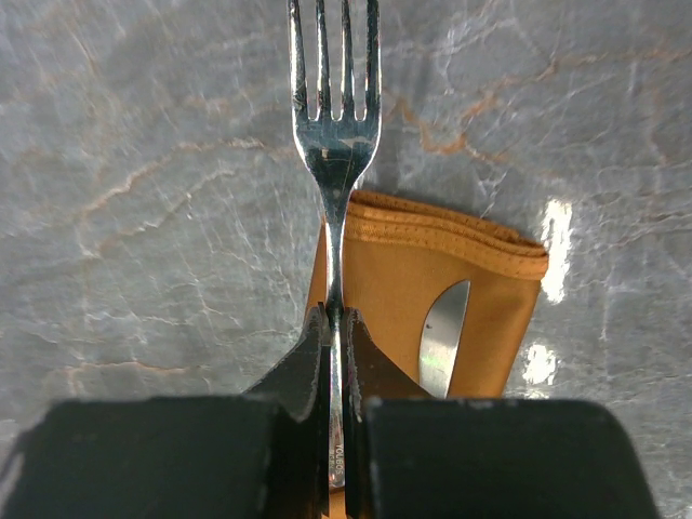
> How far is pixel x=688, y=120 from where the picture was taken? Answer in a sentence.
Pixel x=688, y=120 lies at roughly 13.9cm from the camera.
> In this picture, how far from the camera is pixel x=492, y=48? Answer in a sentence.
From the viewpoint of this photo, pixel x=492, y=48 is 14.7cm away.
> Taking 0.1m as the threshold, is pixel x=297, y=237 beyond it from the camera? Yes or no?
Yes.
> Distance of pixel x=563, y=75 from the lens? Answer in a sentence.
Pixel x=563, y=75 is at a depth of 14.4cm.
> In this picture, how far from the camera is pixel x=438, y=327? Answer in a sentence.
The distance from the camera to pixel x=438, y=327 is 16.3cm.
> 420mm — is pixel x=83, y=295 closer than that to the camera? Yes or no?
Yes.
